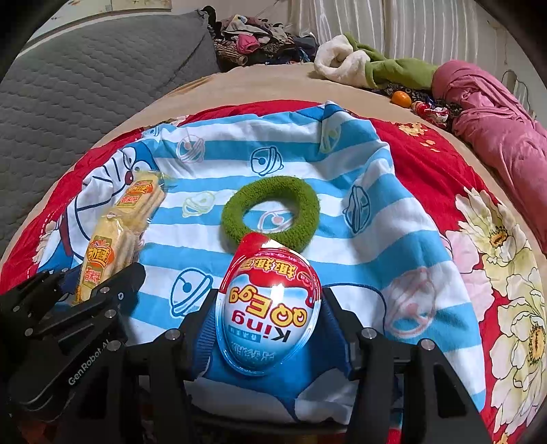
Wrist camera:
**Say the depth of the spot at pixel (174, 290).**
13.9 centimeters

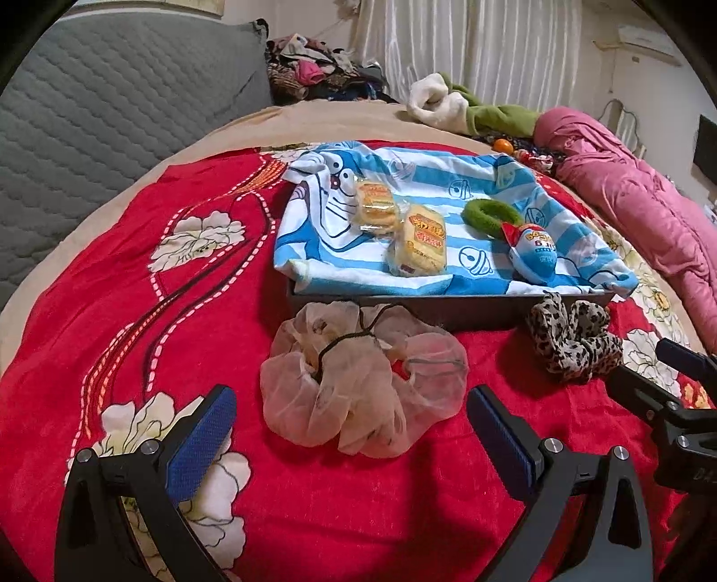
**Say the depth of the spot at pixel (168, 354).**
14.5 centimeters

